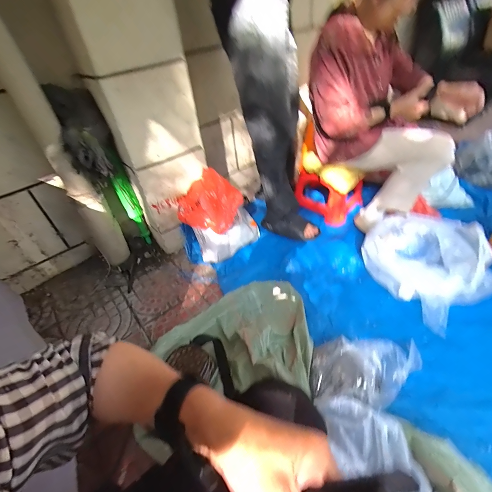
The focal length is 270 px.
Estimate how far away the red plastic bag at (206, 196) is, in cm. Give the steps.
Edge pixels: (225, 178), (184, 224)
True size ≈ 24.5 cm
Size in pixels = √((225 − 184)² + (224 − 178)²) = 62 px
Depth = focal length × true size ÷ size in pixels = 270 × 24.5 ÷ 62 = 106.7 cm
